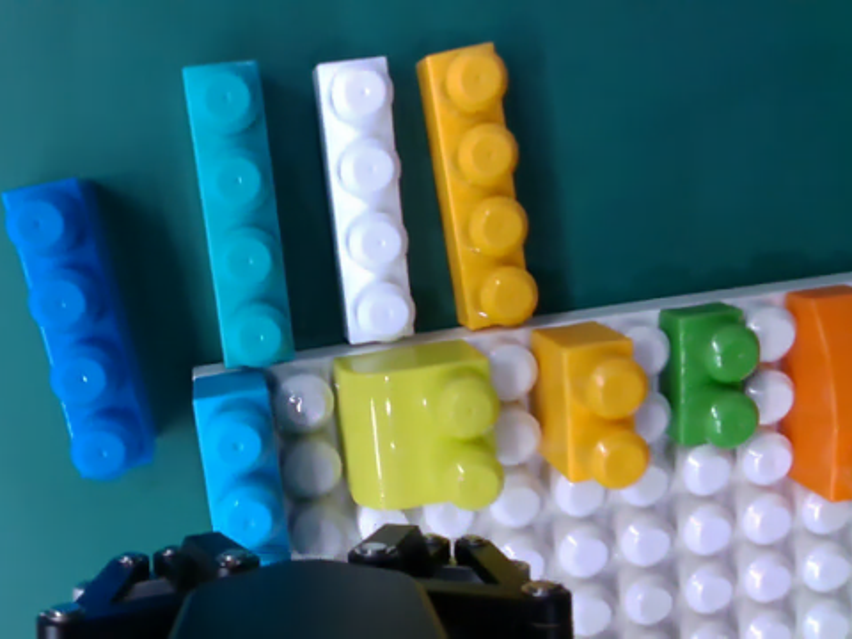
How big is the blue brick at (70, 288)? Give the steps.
Physical size ~ 11.9 cm
Opposite edges: (43, 184), (119, 474)
Size in the image = sqrt((119 - 43)**2 + (474 - 184)**2) = 300 px
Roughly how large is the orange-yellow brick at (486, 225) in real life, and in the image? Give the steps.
Physical size ~ 12.1 cm
Opposite edges: (458, 50), (502, 323)
Size in the image = sqrt((502 - 458)**2 + (323 - 50)**2) = 277 px
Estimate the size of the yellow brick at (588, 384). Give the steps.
Physical size ~ 6.9 cm
Opposite edges: (587, 323), (591, 478)
Size in the image = sqrt((591 - 587)**2 + (478 - 323)**2) = 155 px
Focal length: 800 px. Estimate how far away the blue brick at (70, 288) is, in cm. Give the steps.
Depth = focal length * physical size / size in the image = 800 * 11.9 / 300 = 31.7 cm
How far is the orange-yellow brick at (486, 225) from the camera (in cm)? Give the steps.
Depth = focal length * physical size / size in the image = 800 * 12.1 / 277 = 34.9 cm
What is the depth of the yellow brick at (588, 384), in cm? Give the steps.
Depth = focal length * physical size / size in the image = 800 * 6.9 / 155 = 35.6 cm
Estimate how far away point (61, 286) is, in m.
0.313
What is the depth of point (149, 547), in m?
0.398
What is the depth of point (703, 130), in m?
0.396
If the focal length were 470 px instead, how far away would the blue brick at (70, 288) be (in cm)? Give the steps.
Depth = focal length * physical size / size in the image = 470 * 11.9 / 300 = 18.6 cm
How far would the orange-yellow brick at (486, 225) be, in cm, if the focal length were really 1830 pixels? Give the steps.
Depth = focal length * physical size / size in the image = 1830 * 12.1 / 277 = 79.9 cm
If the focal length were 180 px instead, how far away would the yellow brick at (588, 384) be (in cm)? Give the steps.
Depth = focal length * physical size / size in the image = 180 * 6.9 / 155 = 8.0 cm
